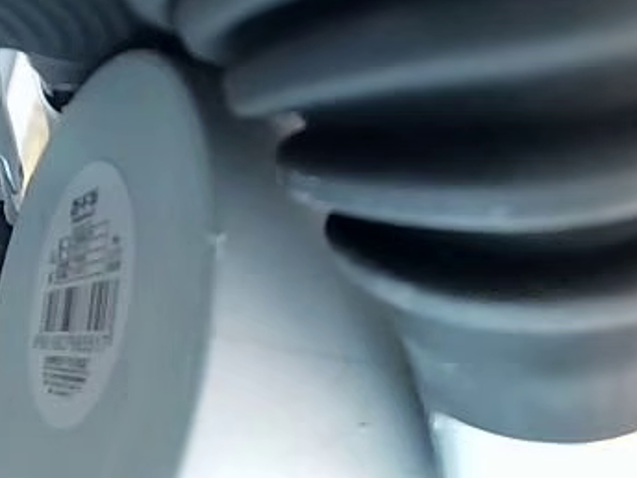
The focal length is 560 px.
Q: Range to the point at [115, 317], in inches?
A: around 3.0 inches
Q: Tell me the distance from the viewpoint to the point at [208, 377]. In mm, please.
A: around 62 millimetres
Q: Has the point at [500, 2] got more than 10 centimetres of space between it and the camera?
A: no
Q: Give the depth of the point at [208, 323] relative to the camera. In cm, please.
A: around 6.4 centimetres
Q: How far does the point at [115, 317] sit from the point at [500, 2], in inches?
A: around 2.3 inches
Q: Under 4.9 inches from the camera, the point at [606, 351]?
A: yes
